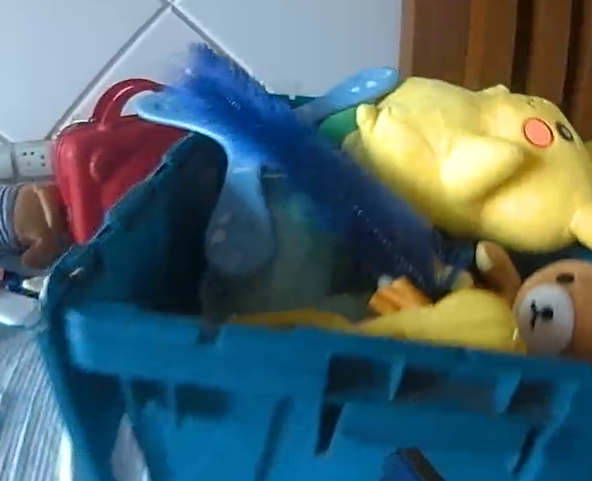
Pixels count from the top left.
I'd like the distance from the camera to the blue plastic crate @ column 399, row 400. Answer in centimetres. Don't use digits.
twenty-two centimetres
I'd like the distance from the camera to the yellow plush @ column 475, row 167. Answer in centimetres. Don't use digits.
thirty-four centimetres
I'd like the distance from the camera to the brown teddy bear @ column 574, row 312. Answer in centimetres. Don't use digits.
twenty-seven centimetres
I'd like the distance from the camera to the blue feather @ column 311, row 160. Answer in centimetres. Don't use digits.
thirty-seven centimetres
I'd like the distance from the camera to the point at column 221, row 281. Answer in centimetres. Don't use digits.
thirty-four centimetres
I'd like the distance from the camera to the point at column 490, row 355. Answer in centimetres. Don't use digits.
twenty-two centimetres
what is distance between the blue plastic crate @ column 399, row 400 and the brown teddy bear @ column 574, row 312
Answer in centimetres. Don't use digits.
fourteen centimetres
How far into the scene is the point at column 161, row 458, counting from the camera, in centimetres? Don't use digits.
twenty-eight centimetres
